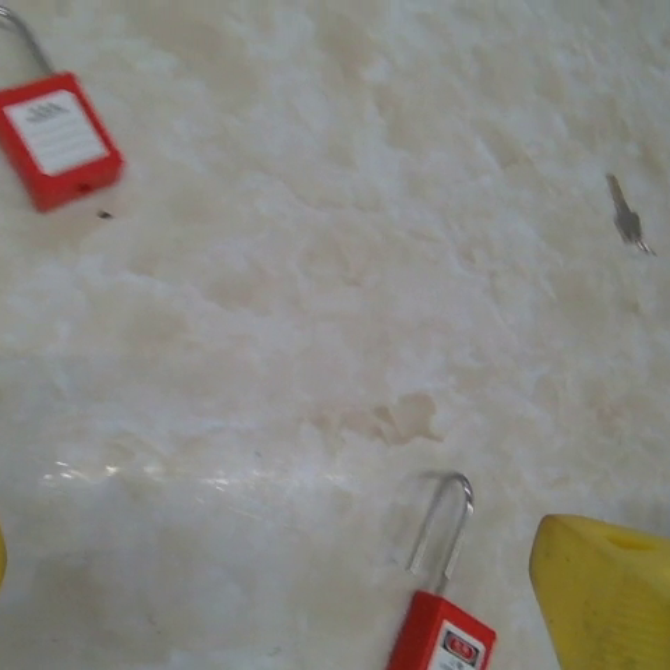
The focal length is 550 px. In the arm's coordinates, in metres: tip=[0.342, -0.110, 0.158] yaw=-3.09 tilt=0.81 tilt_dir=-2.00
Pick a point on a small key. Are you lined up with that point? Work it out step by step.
Small key: at (627, 219)
Spot straight below the gripper: (109, 501)
Error right in the image: about 0.357 m
Error up in the image: about 0.194 m
Image right, in the arm's axes = (cos(yaw), sin(yaw)) = (cos(-3.09), sin(-3.09)) = (-0.999, -0.052)
Image up, in the arm's axes = (-sin(yaw), cos(yaw)) = (0.052, -0.999)
Move = error right * image right + error up * image up = 0.357 * (-0.999, -0.052) + 0.194 * (0.052, -0.999) = (-0.347, -0.212) m
New position = tip + move = (0.342, -0.110) + (-0.347, -0.212) = (-0.005, -0.322) m
Distance to move = sqrt((-0.347)^2 + (-0.212)^2) = 0.407 m
Lined up (within 0.02 m)? 0.407 >= 0.02, so no
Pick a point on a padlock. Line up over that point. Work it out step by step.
Padlock: at (53, 138)
Spot straight below the gripper: (109, 501)
Error right in the image: about -0.036 m
Error up in the image: about 0.141 m
Image right, in the arm's axes = (cos(yaw), sin(yaw)) = (cos(-3.09), sin(-3.09)) = (-0.999, -0.052)
Image up, in the arm's axes = (-sin(yaw), cos(yaw)) = (0.052, -0.999)
Move = error right * image right + error up * image up = -0.036 * (-0.999, -0.052) + 0.141 * (0.052, -0.999) = (0.043, -0.139) m
New position = tip + move = (0.342, -0.110) + (0.043, -0.139) = (0.385, -0.249) m
Distance to move = sqrt(0.043^2 + (-0.139)^2) = 0.145 m
Lined up before the move (within 0.02 m)? 0.145 >= 0.02, so no
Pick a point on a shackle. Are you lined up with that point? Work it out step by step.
Shackle: at (450, 480)
Spot straight below the gripper: (109, 501)
Error right in the image: about 0.177 m
Error up in the image: about 0.008 m
Image right, in the arm's axes = (cos(yaw), sin(yaw)) = (cos(-3.09), sin(-3.09)) = (-0.999, -0.052)
Image up, in the arm's axes = (-sin(yaw), cos(yaw)) = (0.052, -0.999)
Move = error right * image right + error up * image up = 0.177 * (-0.999, -0.052) + 0.008 * (0.052, -0.999) = (-0.176, -0.017) m
New position = tip + move = (0.342, -0.110) + (-0.176, -0.017) = (0.166, -0.127) m
Distance to move = sqrt((-0.176)^2 + (-0.017)^2) = 0.177 m
Lined up (within 0.02 m)? 0.177 >= 0.02, so no
